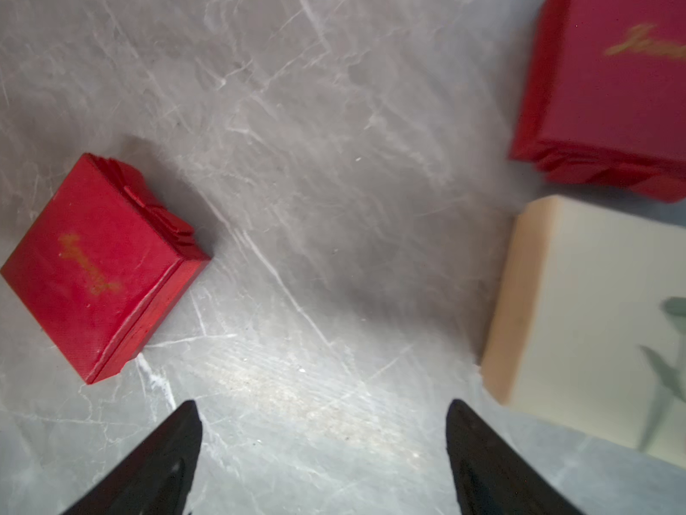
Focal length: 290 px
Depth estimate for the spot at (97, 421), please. 7.2 in
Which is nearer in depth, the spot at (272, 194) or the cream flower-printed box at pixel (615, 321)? The cream flower-printed box at pixel (615, 321)
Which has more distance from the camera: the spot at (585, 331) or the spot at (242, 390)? The spot at (242, 390)
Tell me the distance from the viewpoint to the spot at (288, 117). 6.9 in
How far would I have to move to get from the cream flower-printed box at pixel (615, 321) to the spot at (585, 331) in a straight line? 0.5 in
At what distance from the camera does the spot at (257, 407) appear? 6.9 in
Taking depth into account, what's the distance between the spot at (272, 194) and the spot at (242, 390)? 4.5 in
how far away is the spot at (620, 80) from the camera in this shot 5.0 in
